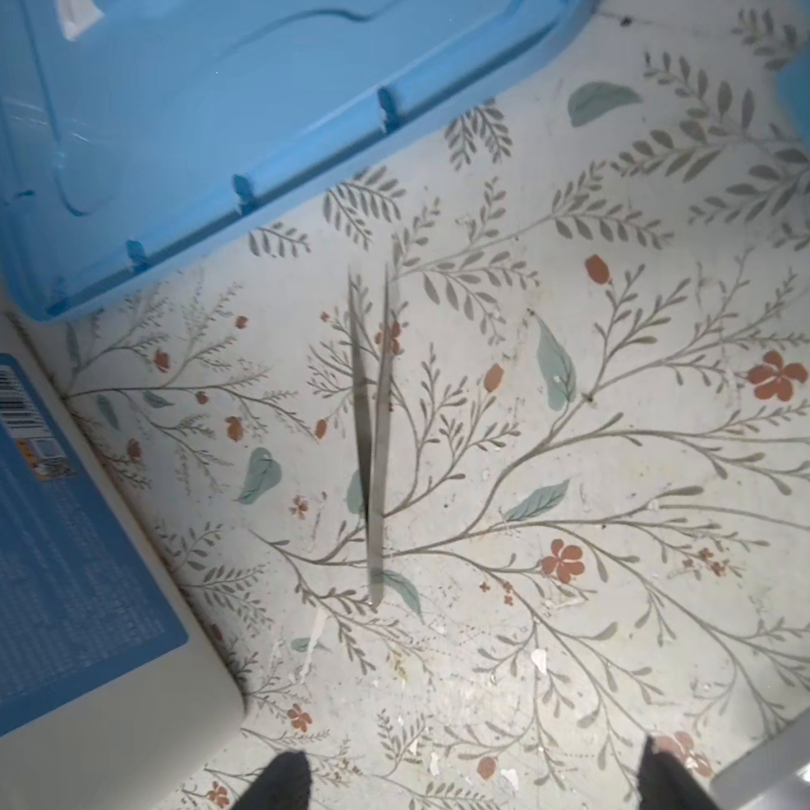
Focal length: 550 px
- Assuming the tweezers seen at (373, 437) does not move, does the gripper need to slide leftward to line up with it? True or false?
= True
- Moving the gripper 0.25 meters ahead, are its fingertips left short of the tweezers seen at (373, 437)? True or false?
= False
